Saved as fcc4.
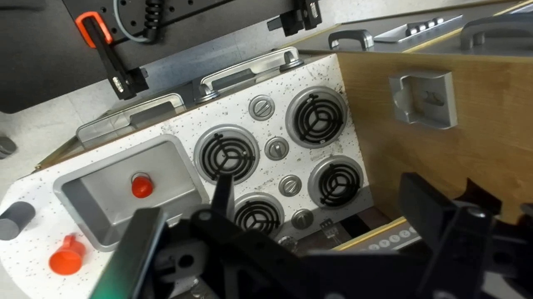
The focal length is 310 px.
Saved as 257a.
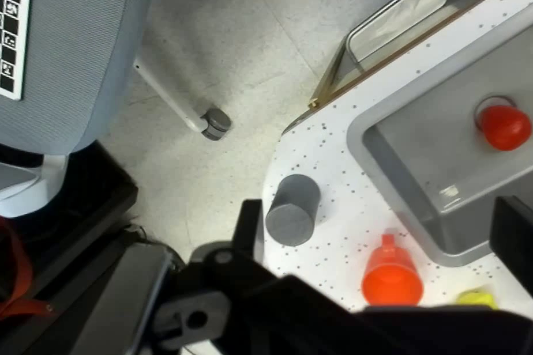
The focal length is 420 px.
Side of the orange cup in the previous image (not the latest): left.
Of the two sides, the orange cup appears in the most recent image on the right.
